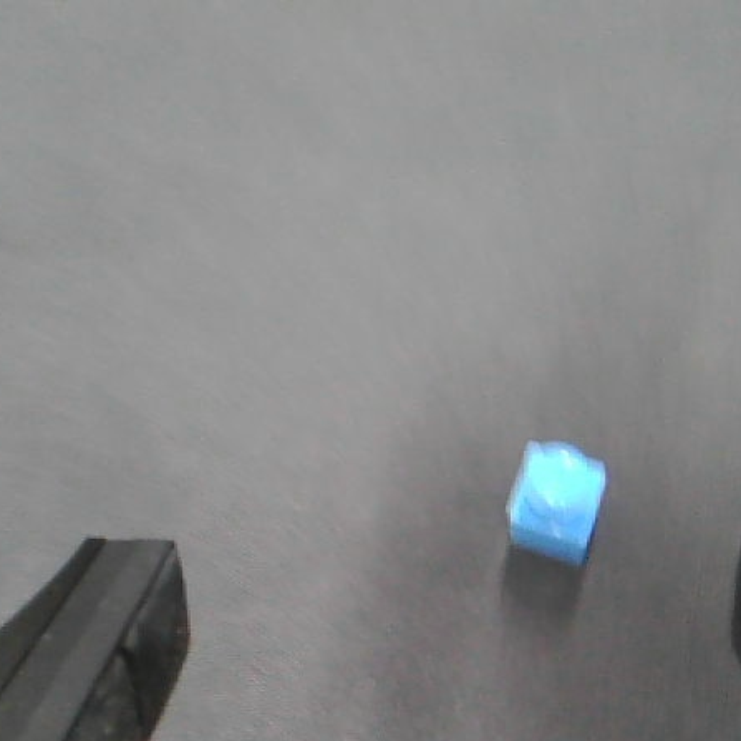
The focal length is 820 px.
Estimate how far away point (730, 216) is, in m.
0.397
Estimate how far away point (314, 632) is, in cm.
33.5
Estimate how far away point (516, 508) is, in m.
0.311
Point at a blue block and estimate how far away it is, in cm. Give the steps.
Location: (554, 504)
Opposite edges: (515, 486), (597, 512)
Apparent size = sqrt((597 - 515)^2 + (512 - 486)^2) = 86 px
Real size: about 3.1 cm
Depth = focal length * real size / apparent size = 820 * 3.1 / 86 = 29.6 cm
